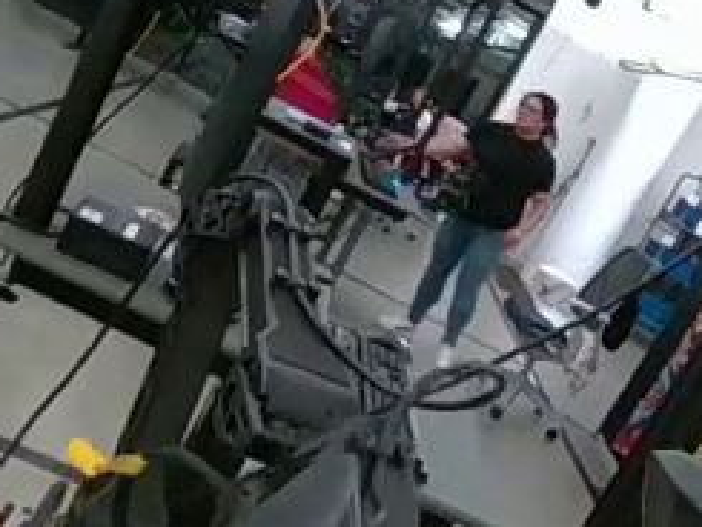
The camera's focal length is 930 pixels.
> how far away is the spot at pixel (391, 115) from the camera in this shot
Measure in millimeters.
5166 millimeters
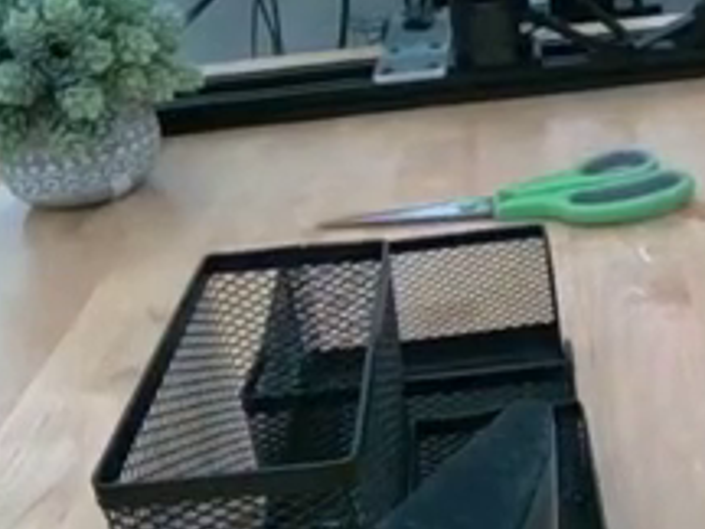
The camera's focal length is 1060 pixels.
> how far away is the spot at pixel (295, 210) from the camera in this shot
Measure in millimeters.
605 millimeters
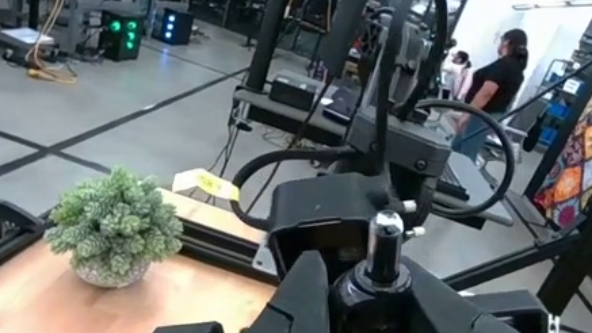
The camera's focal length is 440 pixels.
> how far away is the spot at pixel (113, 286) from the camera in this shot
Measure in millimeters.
554 millimeters
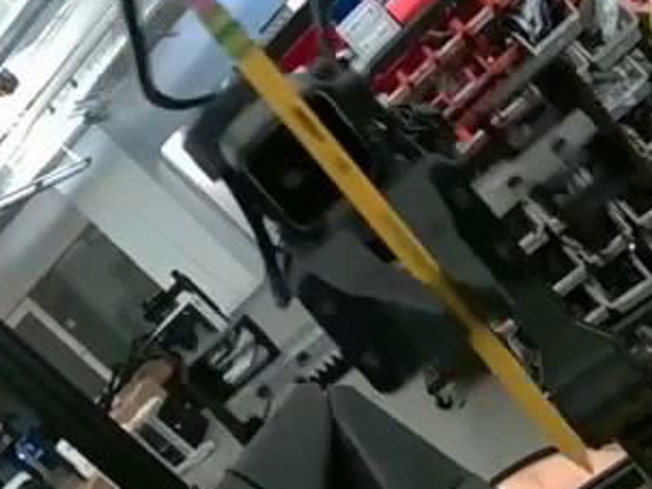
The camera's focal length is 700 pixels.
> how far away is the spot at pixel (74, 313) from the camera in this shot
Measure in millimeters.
5230 millimeters
